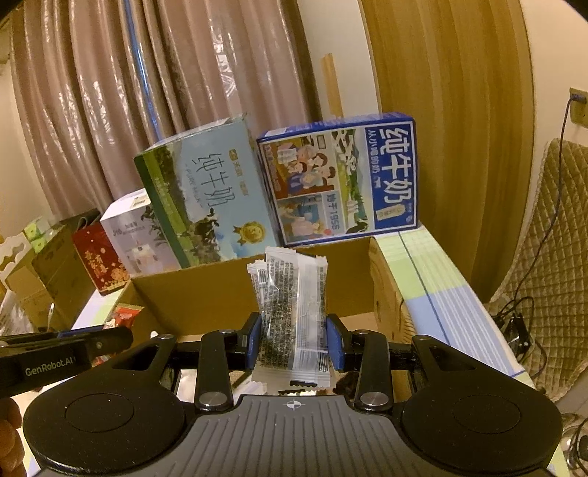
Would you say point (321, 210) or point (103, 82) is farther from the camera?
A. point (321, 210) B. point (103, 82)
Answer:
B
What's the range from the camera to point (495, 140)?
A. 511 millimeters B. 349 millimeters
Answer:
A
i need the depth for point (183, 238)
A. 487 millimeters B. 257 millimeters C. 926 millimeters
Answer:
A
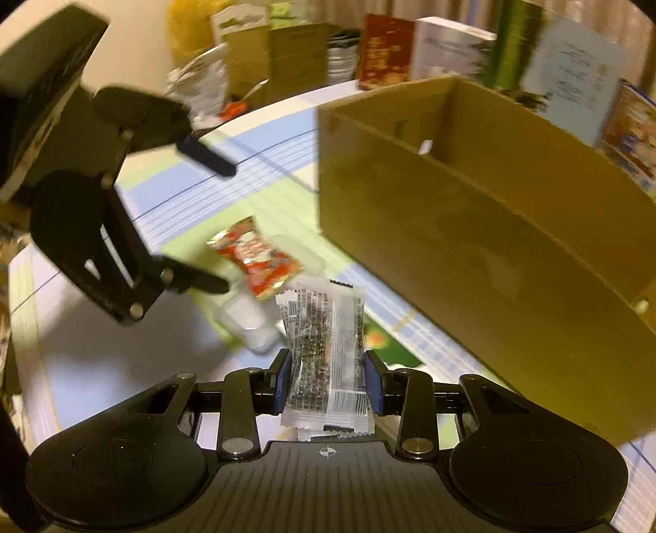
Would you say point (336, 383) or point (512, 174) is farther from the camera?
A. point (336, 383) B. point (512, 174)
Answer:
B
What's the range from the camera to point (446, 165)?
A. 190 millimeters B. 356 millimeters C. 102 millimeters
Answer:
B
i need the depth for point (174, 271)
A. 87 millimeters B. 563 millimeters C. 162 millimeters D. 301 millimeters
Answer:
C
